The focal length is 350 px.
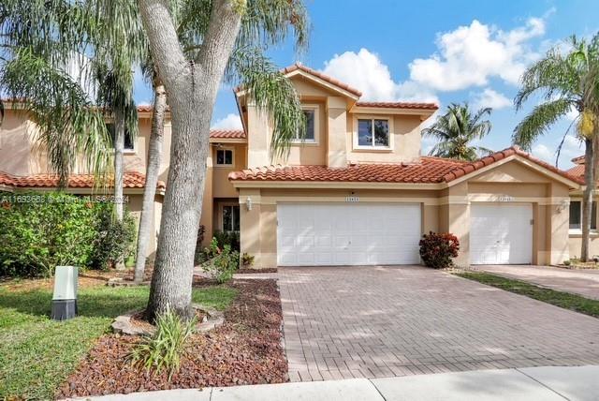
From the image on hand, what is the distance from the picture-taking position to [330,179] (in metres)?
12.8

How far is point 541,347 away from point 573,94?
12.9 metres

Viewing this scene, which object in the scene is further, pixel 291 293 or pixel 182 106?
pixel 291 293

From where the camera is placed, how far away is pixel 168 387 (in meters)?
4.05

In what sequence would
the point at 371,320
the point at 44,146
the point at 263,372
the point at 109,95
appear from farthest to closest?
the point at 109,95 > the point at 44,146 > the point at 371,320 > the point at 263,372

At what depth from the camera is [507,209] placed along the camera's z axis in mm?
13844

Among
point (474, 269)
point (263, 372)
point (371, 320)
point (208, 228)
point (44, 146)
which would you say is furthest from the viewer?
point (208, 228)

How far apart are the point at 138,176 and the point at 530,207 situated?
16.3 m

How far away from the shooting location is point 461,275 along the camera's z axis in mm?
11555

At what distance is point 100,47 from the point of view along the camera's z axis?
7.59 m

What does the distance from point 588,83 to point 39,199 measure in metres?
19.4

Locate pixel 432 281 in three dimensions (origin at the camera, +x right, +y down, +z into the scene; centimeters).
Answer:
(407, 247, 1057)

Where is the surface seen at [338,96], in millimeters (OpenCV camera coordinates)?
(1636, -4355, 14602)

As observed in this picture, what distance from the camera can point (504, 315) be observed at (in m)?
7.14

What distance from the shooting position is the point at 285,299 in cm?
843

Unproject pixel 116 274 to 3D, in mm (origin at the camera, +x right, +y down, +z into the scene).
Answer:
(-5978, 2431, 11328)

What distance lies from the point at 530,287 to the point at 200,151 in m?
9.73

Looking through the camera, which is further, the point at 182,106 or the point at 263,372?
the point at 182,106

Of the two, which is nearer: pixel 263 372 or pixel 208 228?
pixel 263 372

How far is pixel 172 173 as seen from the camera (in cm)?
548

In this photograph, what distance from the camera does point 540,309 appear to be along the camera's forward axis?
7578 millimetres

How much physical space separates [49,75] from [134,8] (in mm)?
2224

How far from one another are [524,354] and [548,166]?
1101 centimetres
